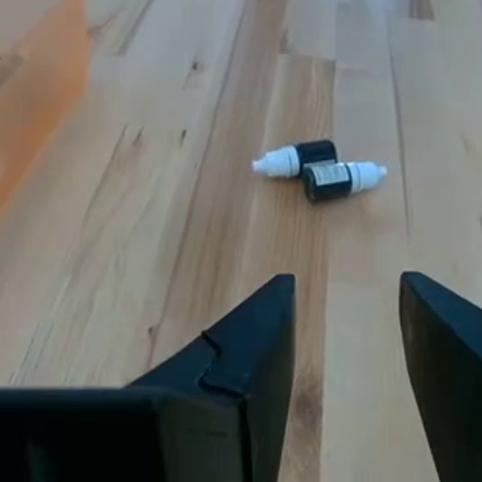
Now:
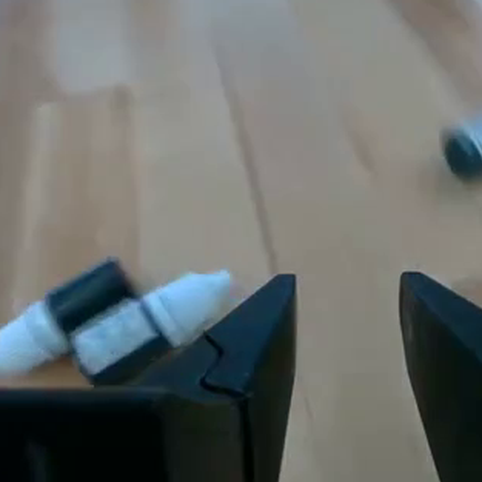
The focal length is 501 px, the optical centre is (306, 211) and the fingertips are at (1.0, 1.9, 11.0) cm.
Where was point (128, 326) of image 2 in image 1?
[337, 171]
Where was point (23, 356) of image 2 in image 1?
[280, 167]
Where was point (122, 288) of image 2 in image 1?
[333, 155]
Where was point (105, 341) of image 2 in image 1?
[325, 172]
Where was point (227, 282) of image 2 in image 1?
[384, 175]
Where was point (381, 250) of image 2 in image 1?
[464, 196]
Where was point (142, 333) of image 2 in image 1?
[343, 176]
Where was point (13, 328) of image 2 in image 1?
[276, 153]
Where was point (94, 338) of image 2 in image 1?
[320, 169]
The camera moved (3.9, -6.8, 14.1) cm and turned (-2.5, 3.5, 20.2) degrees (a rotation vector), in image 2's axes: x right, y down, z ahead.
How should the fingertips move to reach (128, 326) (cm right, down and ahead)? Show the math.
In image 1: (337, 171)
Lens distortion: small
Corrected for the turn = (337, 171) rotated by (2.5, -3.5, -20.2) degrees = (287, 146)
Parallax in y = 146 - 326 = -180 px
Pixels from centre = 146 - 211 = -65 px
Depth = (focal length * move down - pixels from centre * move ahead) / parallax = (501 * (-6.8) - (-65) * 14.1) / (-180) = (-3406.8 - (-916.5)) / (-180) = -2490.3 / (-180) = 13.8 cm
Right of the camera = (x - centre x) * depth / focal length = (128 - 306) * 13.8 / 501 = -4.9 cm
Down from the camera = (y - centre y) * depth / focal length = (326 - 211) * 13.8 / 501 = 3.2 cm
From the fingertips = (right, down, depth) - fingertips = (-4.9, 3.2, 13.8) - (1.0, 1.9, 11.0) = (-5.9, 1.3, 2.8) cm
If I closed now, would that point be between the fingertips? no
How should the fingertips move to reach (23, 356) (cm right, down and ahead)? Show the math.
In image 1: (280, 167)
Lens distortion: small
Corrected for the turn = (280, 167) rotated by (2.5, -3.5, -20.2) degrees = (232, 162)
Parallax in x = 232 - 23 = 209 px
Pixels from centre = 232 - 306 = -74 px
Depth = (focal length * move right - pixels from centre * move ahead) / parallax = (501 * 3.9 - (-74) * 14.1) / 209 = (1953.9 - (-1043.4)) / 209 = 2997.3 / 209 = 14.3 cm
Right of the camera = (x - centre x) * depth / focal length = (23 - 306) * 14.3 / 501 = -8.1 cm
Down from the camera = (y - centre y) * depth / focal length = (356 - 211) * 14.3 / 501 = 4.1 cm
From the fingertips = (right, down, depth) - fingertips = (-8.1, 4.1, 14.3) - (1.0, 1.9, 11.0) = (-9.1, 2.2, 3.3) cm
If I closed now, would that point be between the fingertips? no
